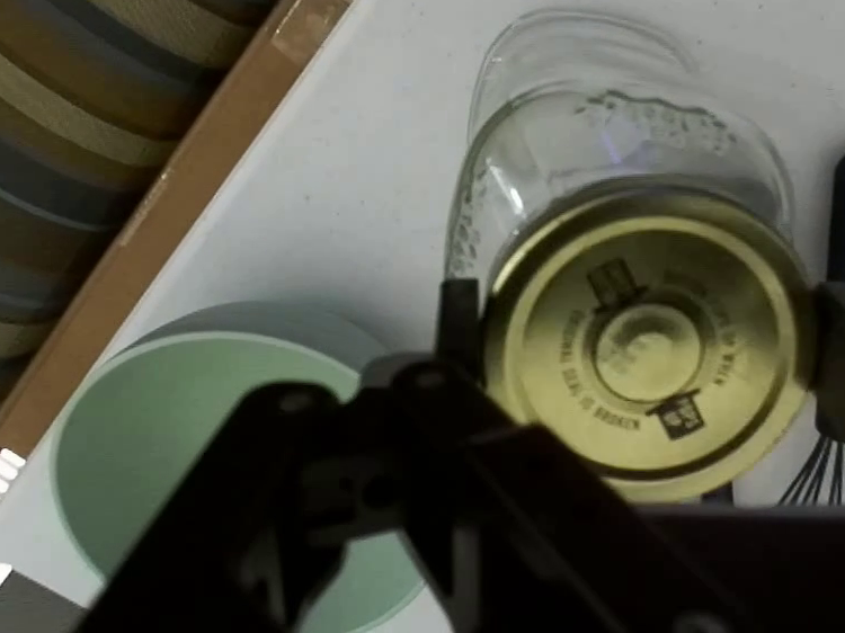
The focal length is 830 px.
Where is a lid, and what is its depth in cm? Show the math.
Position in the image: (649, 304)
Opposite edges: (521, 237), (787, 424)
Size in the image = √((787 - 521)² + (424 - 237)²) = 325 px
Actual size ≈ 6.4 cm
Distance = focal length × actual size / size in the image = 830 × 6.4 / 325 = 16.3 cm
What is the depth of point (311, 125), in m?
0.329
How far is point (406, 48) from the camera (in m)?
0.316
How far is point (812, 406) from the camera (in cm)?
36.8
